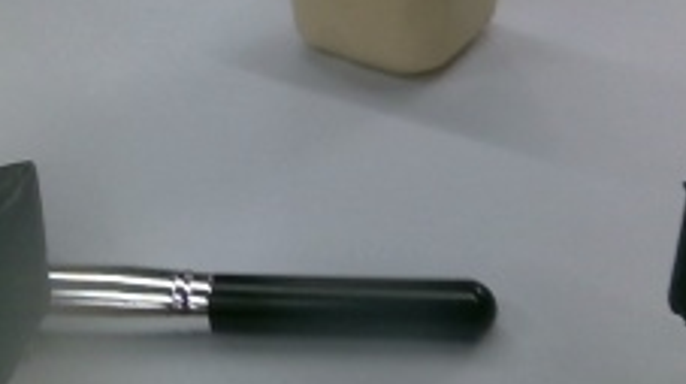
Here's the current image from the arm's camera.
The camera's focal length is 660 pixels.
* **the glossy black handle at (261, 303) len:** 7.8 centimeters
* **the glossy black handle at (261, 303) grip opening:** 1.5 centimeters
